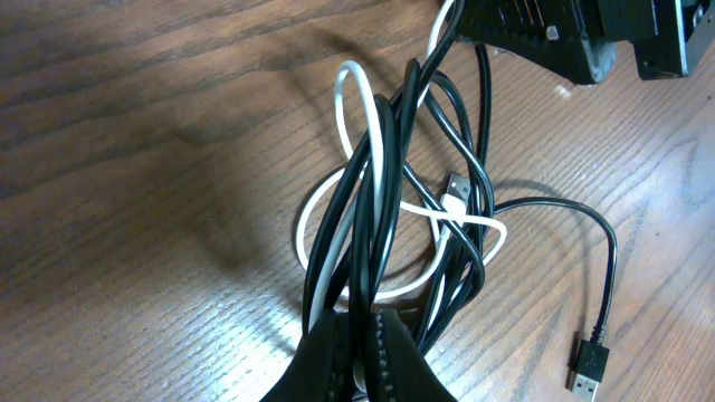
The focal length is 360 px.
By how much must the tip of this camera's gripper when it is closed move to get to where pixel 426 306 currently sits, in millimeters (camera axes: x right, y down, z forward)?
(33, 17, 81)

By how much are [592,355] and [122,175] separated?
270 mm

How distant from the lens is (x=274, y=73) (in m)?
0.156

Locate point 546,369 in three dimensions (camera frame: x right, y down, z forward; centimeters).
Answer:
(11.2, 10.0, 21.5)

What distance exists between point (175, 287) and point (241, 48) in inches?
3.94

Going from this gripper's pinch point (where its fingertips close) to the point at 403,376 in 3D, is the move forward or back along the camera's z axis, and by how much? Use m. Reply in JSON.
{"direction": "back", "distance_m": 0.034}

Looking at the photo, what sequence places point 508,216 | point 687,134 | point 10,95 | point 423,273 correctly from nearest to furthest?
point 10,95, point 423,273, point 508,216, point 687,134

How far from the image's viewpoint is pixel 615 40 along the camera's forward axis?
0.421ft

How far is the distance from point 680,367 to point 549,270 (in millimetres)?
163

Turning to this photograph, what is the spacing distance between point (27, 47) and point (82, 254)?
0.073 meters

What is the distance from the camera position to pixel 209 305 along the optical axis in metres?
0.142

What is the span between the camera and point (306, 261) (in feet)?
0.514

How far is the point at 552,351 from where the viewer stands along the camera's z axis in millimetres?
218

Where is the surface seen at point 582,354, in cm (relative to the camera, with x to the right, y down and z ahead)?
(13.8, 9.5, 22.3)

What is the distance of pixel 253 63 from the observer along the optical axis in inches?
6.02

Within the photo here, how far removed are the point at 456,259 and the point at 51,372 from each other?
165 millimetres

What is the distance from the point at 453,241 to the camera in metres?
0.181

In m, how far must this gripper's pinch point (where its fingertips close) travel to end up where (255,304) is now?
0.069

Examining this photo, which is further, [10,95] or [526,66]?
[526,66]

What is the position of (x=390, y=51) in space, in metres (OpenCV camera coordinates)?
(0.015, -0.074, 0.180)

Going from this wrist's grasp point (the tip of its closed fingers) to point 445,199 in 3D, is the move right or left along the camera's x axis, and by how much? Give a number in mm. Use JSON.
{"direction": "right", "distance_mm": 44}

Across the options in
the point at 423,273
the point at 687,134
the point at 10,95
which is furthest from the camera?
the point at 687,134

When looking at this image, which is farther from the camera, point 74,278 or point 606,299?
point 606,299

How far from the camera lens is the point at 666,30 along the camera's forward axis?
0.117 m

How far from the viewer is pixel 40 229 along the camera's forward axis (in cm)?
12.2

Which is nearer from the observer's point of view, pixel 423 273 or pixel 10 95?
pixel 10 95

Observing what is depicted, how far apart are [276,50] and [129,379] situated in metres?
0.141
